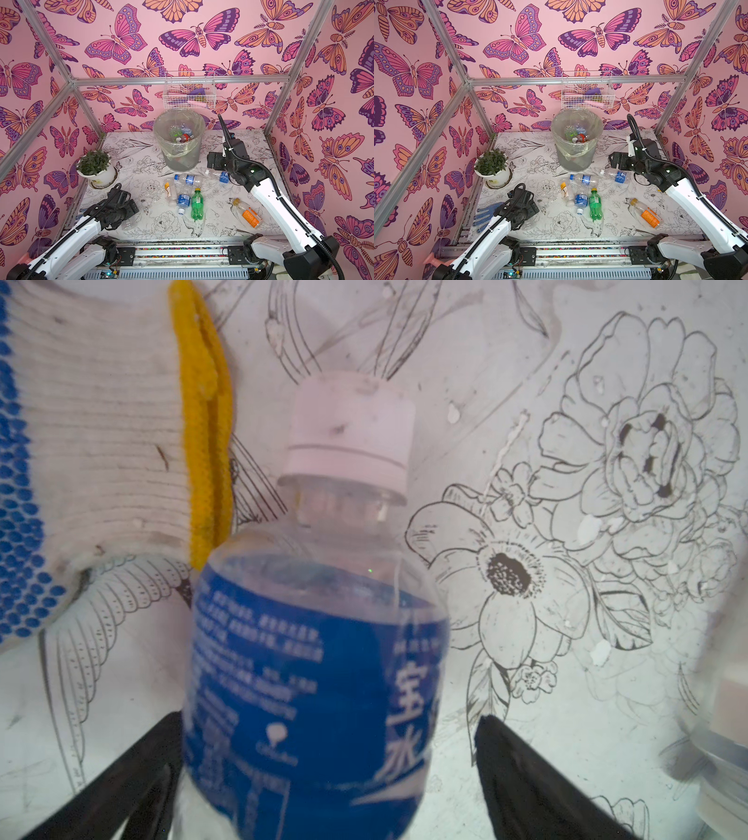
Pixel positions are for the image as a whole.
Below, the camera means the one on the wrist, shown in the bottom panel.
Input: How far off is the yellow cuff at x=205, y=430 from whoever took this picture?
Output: I'd estimate 0.084 metres.
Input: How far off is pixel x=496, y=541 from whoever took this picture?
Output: I'd estimate 0.137 metres.
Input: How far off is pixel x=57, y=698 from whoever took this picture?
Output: I'd estimate 0.091 metres.
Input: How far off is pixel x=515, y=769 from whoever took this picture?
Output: I'd estimate 0.085 metres.
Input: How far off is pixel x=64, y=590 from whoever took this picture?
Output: I'd estimate 0.082 metres.
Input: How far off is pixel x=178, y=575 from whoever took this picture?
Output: I'd estimate 0.098 metres.
